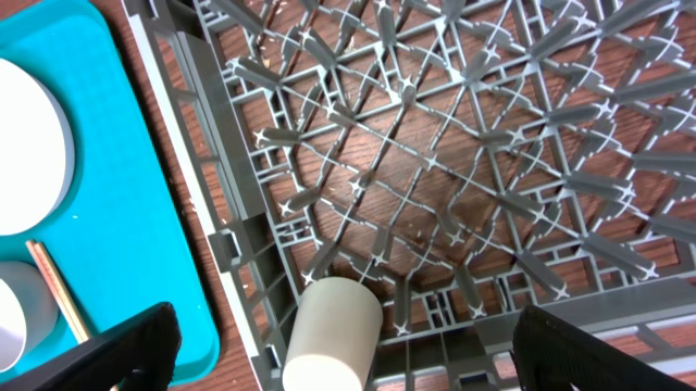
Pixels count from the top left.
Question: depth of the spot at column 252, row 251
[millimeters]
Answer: From the lens, the spot at column 252, row 251 is about 285 mm away.

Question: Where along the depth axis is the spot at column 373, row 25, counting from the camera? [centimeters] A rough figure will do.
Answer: Measured from the camera, the spot at column 373, row 25 is 30 cm away.

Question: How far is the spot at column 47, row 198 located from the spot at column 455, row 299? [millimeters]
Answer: The spot at column 455, row 299 lies at a distance from the spot at column 47, row 198 of about 438 mm.

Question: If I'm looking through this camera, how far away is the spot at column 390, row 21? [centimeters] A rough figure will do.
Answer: The spot at column 390, row 21 sits 24 cm from the camera.

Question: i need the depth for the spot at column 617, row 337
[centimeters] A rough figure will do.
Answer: Relative to the camera, the spot at column 617, row 337 sits at a depth of 25 cm.

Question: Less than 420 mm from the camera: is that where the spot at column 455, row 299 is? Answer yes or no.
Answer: Yes.

